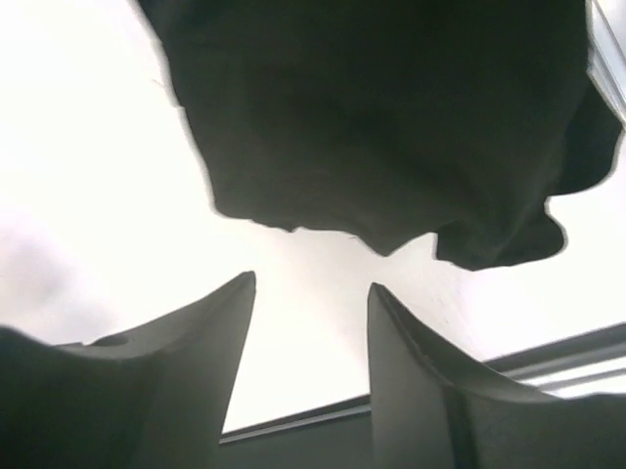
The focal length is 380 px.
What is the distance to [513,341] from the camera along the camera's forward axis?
1.245ft

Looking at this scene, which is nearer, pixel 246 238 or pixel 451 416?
pixel 451 416

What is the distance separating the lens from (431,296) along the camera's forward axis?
15.16 inches

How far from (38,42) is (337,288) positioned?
15.13 inches

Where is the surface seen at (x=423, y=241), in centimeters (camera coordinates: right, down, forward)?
(10.4, -0.1, 36.3)

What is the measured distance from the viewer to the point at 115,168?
0.417m

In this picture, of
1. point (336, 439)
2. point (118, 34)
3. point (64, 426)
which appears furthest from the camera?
point (336, 439)

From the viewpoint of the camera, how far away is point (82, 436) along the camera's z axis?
0.054m

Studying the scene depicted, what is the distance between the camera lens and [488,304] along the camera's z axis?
1.219 ft

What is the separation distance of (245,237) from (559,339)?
32.8cm

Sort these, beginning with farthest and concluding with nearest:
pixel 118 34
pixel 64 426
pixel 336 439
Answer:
pixel 336 439 > pixel 118 34 > pixel 64 426

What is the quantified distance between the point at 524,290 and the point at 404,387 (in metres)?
0.313

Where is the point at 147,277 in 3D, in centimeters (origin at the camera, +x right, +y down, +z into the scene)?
(-20.7, 4.2, 47.7)

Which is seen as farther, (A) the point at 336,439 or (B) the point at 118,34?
(A) the point at 336,439

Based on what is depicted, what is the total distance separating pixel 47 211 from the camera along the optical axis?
47.1cm

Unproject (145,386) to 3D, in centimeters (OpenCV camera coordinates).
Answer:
(-3.0, 2.6, 6.9)

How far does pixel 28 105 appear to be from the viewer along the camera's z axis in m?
0.408

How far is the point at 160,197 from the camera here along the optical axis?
0.419 m

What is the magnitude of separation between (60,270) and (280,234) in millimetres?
327

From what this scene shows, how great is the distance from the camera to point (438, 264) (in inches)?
14.47

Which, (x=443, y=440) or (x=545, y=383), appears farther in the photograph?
(x=545, y=383)

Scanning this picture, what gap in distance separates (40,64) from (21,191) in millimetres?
165

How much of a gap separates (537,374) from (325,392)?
23.9cm
